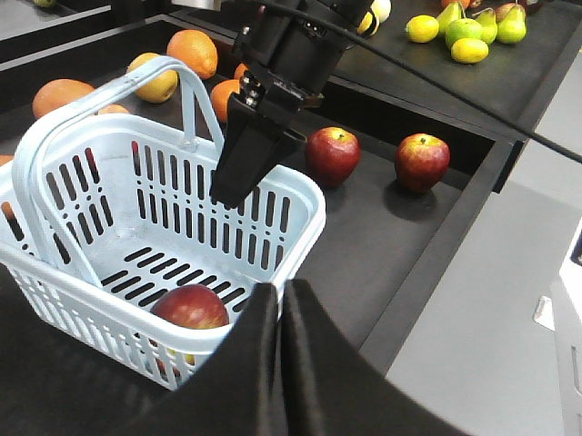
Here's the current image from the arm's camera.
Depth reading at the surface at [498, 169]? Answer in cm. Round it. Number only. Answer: 60
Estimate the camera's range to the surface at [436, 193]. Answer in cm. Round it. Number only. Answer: 66
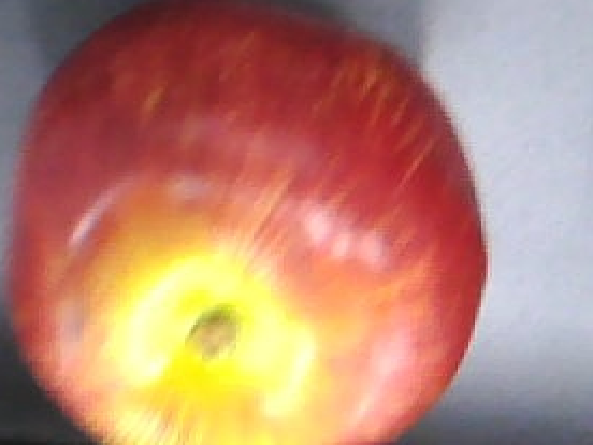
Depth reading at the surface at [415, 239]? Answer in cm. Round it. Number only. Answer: 15
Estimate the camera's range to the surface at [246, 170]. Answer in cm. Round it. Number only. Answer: 15
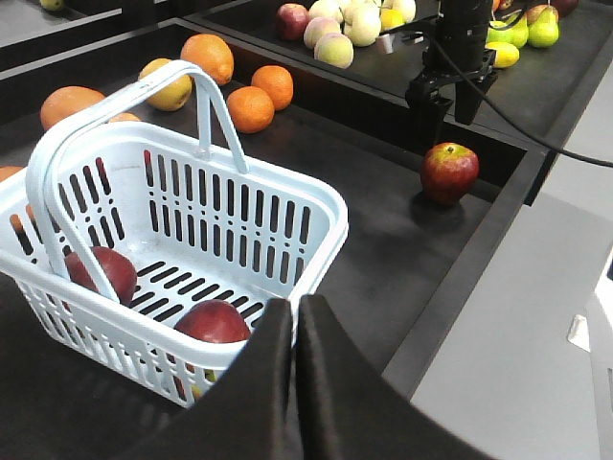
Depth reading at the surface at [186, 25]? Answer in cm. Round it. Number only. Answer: 92
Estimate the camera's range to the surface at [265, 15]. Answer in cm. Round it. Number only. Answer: 111
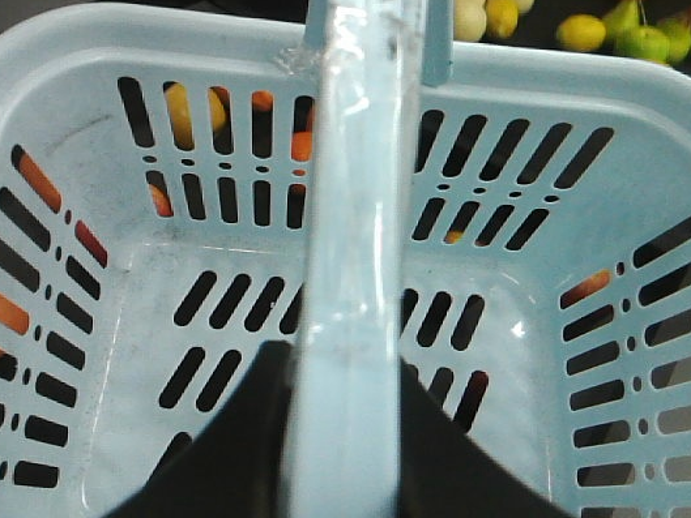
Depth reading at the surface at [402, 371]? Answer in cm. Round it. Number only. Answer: 10
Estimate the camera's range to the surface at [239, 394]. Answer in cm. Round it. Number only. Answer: 9
